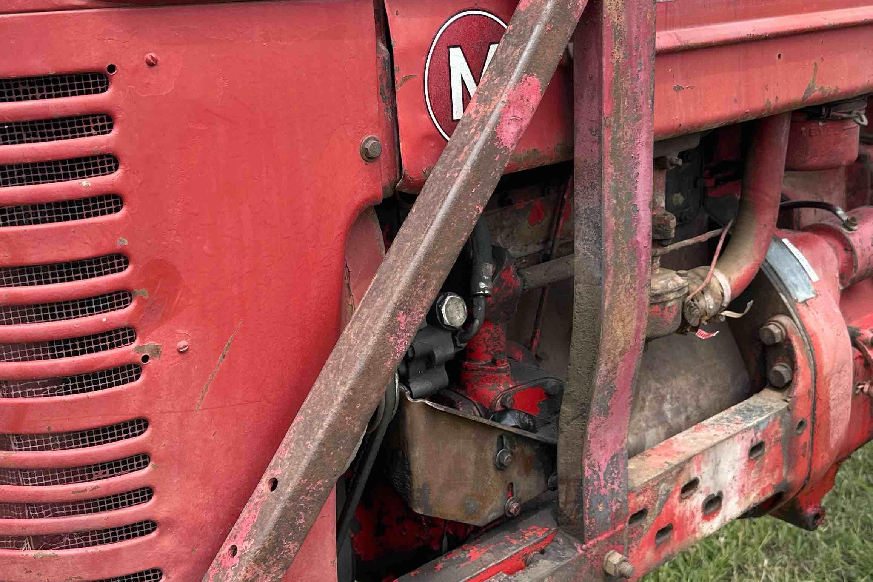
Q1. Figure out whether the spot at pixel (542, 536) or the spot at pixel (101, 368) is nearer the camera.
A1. The spot at pixel (101, 368)

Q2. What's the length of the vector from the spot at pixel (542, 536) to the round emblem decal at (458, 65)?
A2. 2 ft

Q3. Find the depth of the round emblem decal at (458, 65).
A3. 5 ft

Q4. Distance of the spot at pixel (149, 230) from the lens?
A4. 5 ft

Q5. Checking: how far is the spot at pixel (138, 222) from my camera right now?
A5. 5 ft

